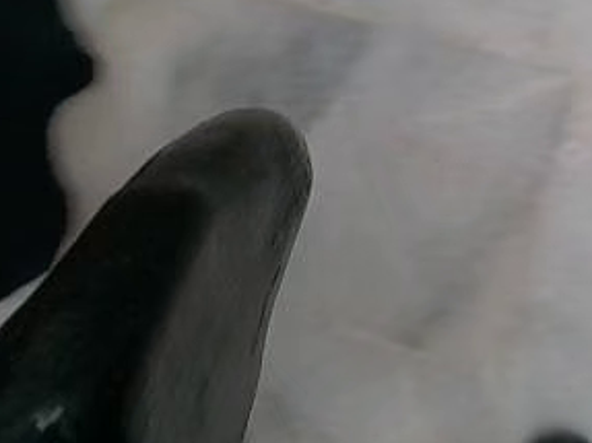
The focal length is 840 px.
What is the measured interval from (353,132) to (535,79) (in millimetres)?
156

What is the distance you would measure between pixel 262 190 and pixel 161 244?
0.021 metres

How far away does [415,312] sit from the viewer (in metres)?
0.659

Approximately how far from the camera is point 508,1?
2.163 ft

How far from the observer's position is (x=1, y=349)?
0.067 m

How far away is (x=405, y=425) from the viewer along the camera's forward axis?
656 mm

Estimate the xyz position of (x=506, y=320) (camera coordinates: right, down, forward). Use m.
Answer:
(0.162, 0.077, 0.635)

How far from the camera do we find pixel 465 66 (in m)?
0.664

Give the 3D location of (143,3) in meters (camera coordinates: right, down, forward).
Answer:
(-0.145, -0.210, 0.818)

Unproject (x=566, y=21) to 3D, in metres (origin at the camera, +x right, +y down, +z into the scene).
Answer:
(0.218, -0.161, 0.639)

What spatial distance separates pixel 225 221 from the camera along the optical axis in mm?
77

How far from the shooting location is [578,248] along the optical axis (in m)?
0.621

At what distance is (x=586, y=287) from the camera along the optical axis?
0.617 m

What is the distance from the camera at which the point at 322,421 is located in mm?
677

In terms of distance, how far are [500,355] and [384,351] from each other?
9.0 cm
